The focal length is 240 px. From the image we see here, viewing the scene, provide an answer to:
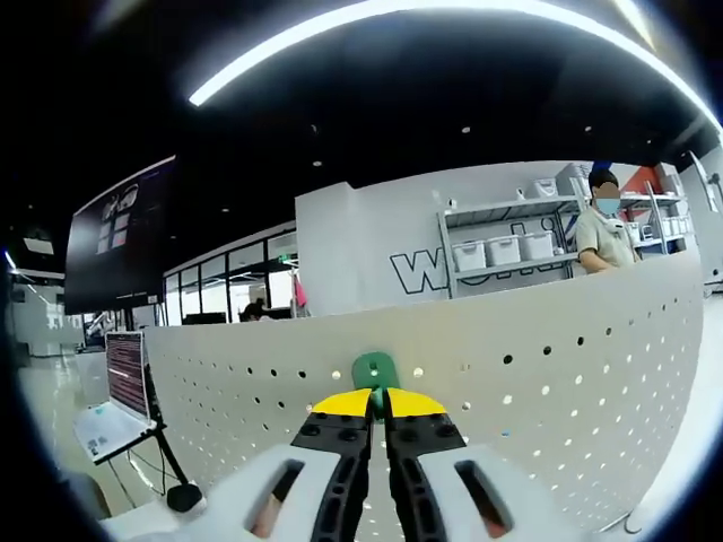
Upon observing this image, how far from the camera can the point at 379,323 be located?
5.25 inches

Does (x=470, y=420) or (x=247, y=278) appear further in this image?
(x=247, y=278)

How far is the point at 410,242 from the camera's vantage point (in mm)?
2623

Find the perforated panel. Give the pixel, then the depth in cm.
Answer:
(542, 396), 10.4 cm

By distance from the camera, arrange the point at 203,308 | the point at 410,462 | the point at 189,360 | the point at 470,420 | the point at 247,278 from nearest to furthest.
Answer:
1. the point at 410,462
2. the point at 470,420
3. the point at 189,360
4. the point at 247,278
5. the point at 203,308

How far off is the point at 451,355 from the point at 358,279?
8.339ft

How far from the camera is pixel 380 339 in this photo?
5.21 inches

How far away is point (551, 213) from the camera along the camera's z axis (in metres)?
2.191

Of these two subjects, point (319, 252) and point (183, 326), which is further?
point (319, 252)

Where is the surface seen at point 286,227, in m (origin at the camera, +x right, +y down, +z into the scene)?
(-1.412, -0.793, 3.558)

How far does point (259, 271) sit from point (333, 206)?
73.32 inches

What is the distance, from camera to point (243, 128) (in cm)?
168.6

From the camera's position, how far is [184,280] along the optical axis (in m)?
4.162

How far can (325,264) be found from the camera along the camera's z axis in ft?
8.892

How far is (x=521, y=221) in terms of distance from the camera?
2.312 m

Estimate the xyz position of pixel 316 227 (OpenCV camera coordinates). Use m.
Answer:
(-0.707, -0.604, 2.792)

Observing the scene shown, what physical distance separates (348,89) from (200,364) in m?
2.141

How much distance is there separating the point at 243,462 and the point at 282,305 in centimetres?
353.7

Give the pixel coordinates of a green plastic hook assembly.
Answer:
(373,367)
